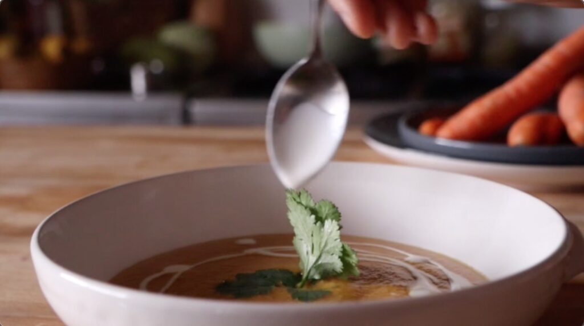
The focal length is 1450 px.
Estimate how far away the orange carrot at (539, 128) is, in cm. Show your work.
Edge pixels: (507, 132), (564, 129)
Physical size: about 2.7 cm
Apparent size = sqrt((564 - 507)^2 + (132 - 129)^2) = 57 px
Depth = focal length * physical size / apparent size = 1450 * 2.7 / 57 = 68.7 cm
